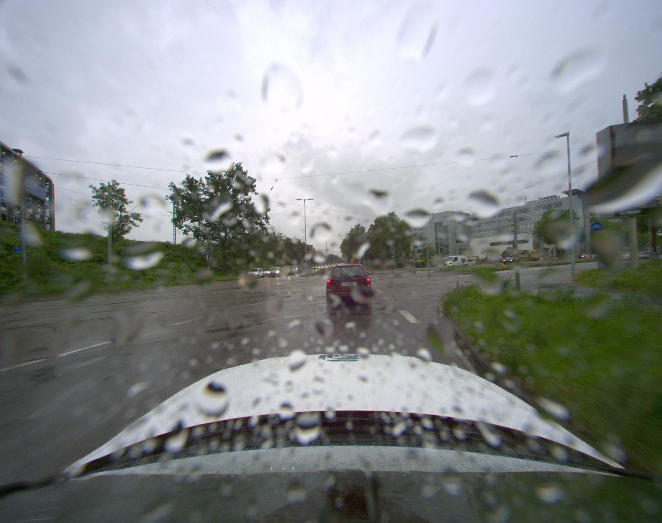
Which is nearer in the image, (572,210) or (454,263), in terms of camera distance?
(572,210)

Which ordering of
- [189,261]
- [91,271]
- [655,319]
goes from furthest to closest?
[189,261] > [91,271] > [655,319]

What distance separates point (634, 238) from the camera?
555 inches

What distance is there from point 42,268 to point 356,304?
26.4 meters

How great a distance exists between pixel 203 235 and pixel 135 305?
38949mm

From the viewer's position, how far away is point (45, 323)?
7.60 metres

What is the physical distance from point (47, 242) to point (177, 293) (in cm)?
1967

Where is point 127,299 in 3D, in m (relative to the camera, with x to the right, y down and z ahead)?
(-11.41, 2.11, 13.57)

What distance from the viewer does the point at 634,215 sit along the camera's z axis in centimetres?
756

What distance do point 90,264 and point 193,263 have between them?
17838mm

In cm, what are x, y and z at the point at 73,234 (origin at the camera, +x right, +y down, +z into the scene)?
(-3060, -301, 2897)

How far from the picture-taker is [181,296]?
44.8 feet

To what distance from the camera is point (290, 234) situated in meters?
33.1

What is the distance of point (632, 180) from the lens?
7657mm

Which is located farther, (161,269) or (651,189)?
(161,269)

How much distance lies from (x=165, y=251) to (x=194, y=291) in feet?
99.6

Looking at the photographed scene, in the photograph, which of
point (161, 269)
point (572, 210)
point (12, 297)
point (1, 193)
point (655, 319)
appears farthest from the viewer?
point (1, 193)

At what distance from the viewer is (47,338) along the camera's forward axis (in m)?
5.92

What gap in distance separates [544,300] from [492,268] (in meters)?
24.7

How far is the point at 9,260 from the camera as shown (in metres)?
19.7

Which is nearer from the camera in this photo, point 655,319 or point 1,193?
point 655,319

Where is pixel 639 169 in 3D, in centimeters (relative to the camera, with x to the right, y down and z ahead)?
(938, -275, 763)

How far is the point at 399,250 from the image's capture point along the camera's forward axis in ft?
221
